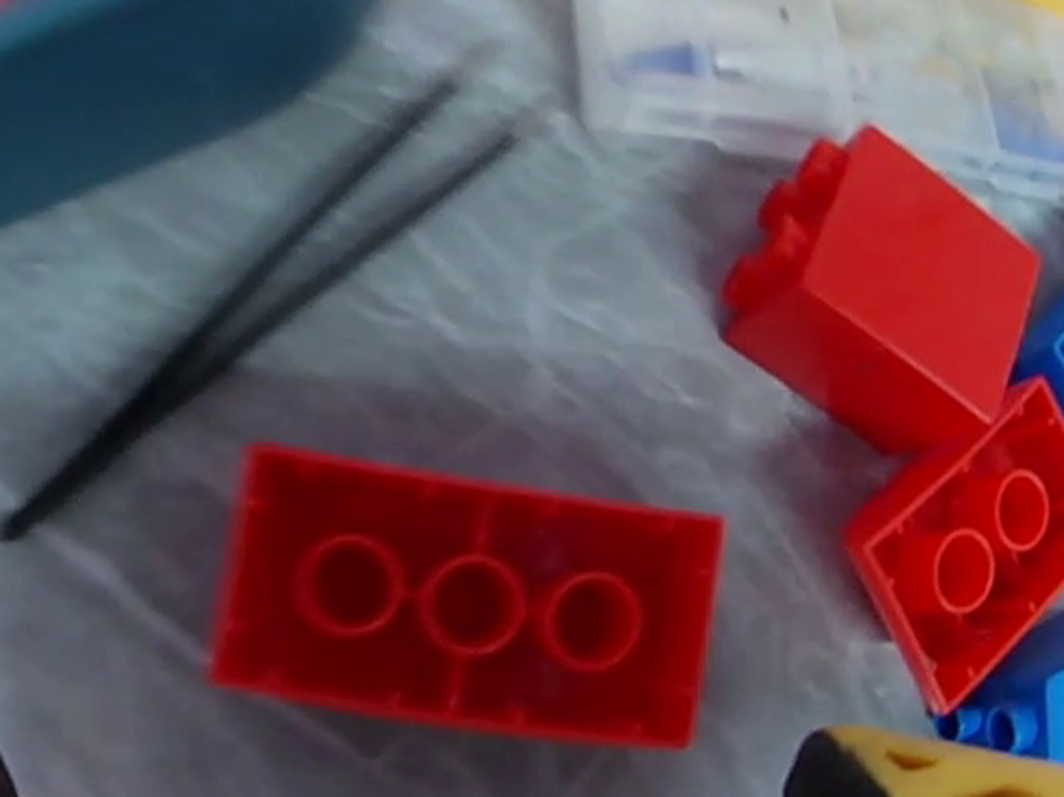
Which horizontal direction does the dark teal tub seen at (115, 29) take toward the red lego seen at (391, 592) in this image, right or left?
=> Right
Is the red lego seen at (391, 592) less than 5.8 cm wide from edge to edge? (yes/no)
=> Yes
Toward the red lego seen at (391, 592), does the dark teal tub seen at (115, 29) need to move up or down in the image?
=> Down
